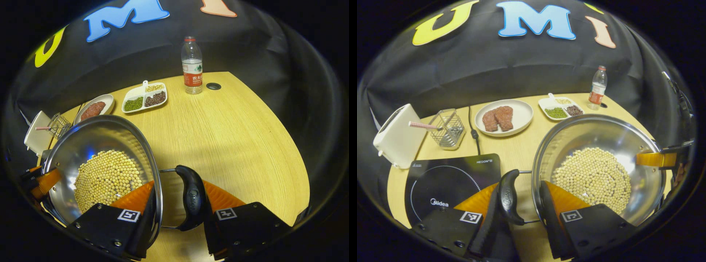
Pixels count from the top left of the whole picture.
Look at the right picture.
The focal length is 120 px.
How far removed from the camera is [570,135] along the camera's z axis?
217mm

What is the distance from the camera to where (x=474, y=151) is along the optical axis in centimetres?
30.4

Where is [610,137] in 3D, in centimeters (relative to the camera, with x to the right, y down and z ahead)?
(19.0, 1.6, 23.1)

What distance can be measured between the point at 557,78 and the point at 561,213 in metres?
0.590

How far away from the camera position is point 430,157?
271mm

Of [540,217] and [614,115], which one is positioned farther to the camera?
[614,115]

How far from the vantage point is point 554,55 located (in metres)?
0.425

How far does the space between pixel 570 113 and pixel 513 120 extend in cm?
21.4

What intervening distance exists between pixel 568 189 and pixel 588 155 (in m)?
0.097

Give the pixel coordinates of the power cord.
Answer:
(474,132)

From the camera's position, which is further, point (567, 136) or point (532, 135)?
point (532, 135)

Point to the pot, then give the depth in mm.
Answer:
[596, 142], 242 mm

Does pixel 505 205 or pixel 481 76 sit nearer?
pixel 505 205

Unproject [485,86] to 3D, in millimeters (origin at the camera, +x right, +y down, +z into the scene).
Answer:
(-204, -228, 454)

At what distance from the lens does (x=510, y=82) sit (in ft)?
1.557

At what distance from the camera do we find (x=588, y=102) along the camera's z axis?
0.485 m

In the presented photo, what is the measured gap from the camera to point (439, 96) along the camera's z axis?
1.323ft

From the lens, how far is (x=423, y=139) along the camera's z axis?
0.328 meters

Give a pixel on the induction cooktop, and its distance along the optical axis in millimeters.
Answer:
(446, 181), 175 millimeters

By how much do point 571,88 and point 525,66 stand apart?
28.8 centimetres
